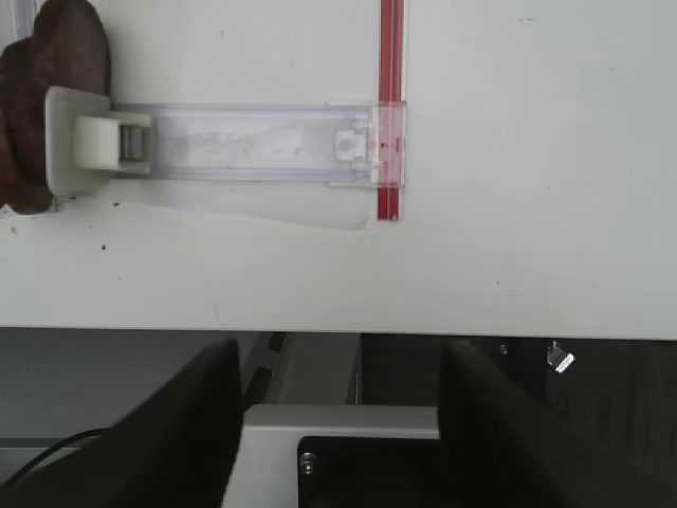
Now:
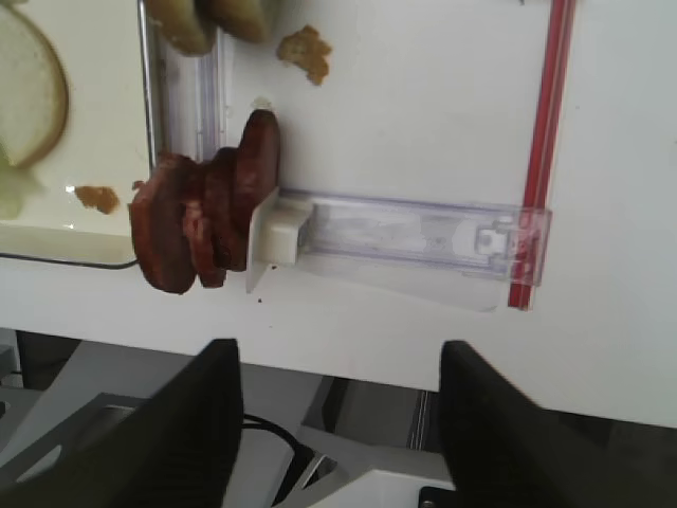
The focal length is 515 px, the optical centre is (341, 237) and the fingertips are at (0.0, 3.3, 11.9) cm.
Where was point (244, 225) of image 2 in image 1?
[40, 109]
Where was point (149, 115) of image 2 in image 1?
out of view
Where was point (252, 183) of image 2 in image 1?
[49, 58]
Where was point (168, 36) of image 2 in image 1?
out of view
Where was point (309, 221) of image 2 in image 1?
[146, 134]
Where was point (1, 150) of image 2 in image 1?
out of view
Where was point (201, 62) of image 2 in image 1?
out of view
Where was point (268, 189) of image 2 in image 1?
[85, 87]
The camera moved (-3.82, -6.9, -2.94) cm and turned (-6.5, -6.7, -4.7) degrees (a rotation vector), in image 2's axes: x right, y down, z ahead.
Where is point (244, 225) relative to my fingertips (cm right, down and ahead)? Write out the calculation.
Match in image 1: (40, 109)
Lens distortion: small
Corrected for the turn = (40, 109) rotated by (6.5, 6.7, 4.7) degrees = (120, 33)
Shift in y = 33 - 225 = -192 px
Pixels from centre = 33 - 237 = -204 px
Depth = (focal length * move down - pixels from centre * move ahead) / shift = (515 * (-6.9) - (-204) * (-2.94)) / (-192) = (-3553.5 - 599.76) / (-192) = -4153.26 / (-192) = 21.6 cm
Right of the camera = (x - centre x) * depth / focal length = (244 - 341) * 21.6 / 515 = -4.1 cm
Down from the camera = (y - centre y) * depth / focal length = (225 - 237) * 21.6 / 515 = -0.5 cm
Offset = (right, down, depth) - fingertips = (-4.1, -0.5, 21.6) - (0.0, 3.3, 11.9) = (-4.1, -3.8, 9.7) cm
If I closed now, would that point be between the fingertips? no
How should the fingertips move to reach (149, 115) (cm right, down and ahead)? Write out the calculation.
Match in image 1: out of view, so can't triangulate
Depth by eye ≈ 25.1 cm
Right of the camera = (x - centre x) * depth / focal length = (149 - 341) * 25.1 / 515 = -9.4 cm
Down from the camera = (y - centre y) * depth / focal length = (115 - 237) * 25.1 / 515 = -5.9 cm
Offset = (right, down, depth) - fingertips = (-9.4, -5.9, 25.1) - (0.0, 3.3, 11.9) = (-9.4, -9.2, 13.2) cm
If I closed now, would that point be between the fingertips? no
